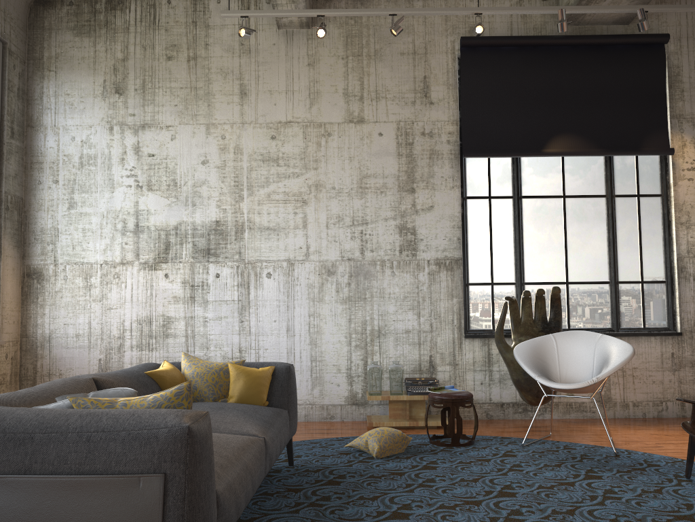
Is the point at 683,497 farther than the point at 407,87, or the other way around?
the point at 407,87

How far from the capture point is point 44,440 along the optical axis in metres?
2.01

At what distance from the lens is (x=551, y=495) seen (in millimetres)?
3904

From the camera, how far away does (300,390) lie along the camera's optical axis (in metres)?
6.96

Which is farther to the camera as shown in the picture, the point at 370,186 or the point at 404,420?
the point at 370,186

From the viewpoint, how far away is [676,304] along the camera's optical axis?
7.06 meters

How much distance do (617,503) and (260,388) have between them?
2.46 metres

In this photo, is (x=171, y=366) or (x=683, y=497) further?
(x=171, y=366)

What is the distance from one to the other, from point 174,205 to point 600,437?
526 centimetres

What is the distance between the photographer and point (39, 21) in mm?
7275

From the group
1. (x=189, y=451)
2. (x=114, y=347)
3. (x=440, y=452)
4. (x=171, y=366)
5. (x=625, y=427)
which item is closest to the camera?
(x=189, y=451)

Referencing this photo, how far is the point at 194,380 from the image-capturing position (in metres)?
4.33

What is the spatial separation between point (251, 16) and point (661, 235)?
5302mm

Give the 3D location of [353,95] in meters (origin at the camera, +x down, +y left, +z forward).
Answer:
(-2.21, -0.08, 7.20)

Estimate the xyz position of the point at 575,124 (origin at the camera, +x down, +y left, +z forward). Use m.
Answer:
(-1.85, -2.71, 7.15)

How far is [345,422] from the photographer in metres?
6.85

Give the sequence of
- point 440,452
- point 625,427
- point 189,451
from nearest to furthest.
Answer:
point 189,451
point 440,452
point 625,427

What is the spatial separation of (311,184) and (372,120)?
1.06 meters

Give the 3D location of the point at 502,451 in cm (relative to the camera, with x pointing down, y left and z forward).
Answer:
(149, -135, 523)

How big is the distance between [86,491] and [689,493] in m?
3.73

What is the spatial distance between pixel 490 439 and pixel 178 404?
414 cm

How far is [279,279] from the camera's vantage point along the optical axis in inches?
278

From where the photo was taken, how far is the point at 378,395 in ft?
21.0
